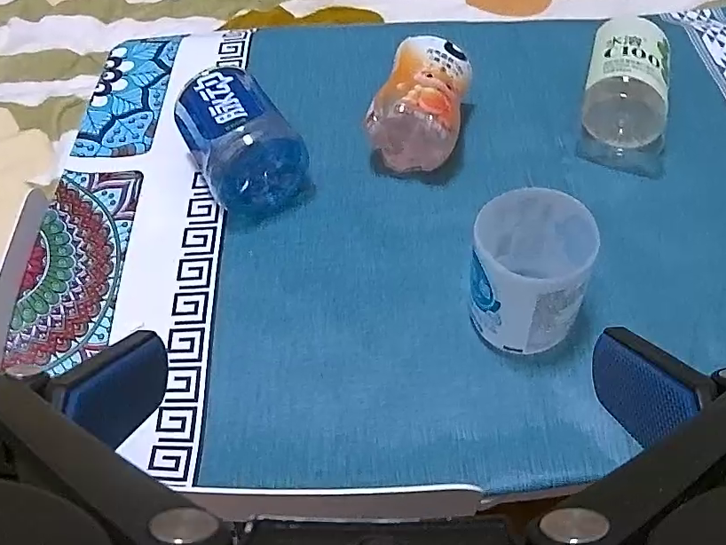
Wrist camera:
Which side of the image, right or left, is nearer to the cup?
right
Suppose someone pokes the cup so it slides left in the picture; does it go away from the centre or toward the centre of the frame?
toward the centre
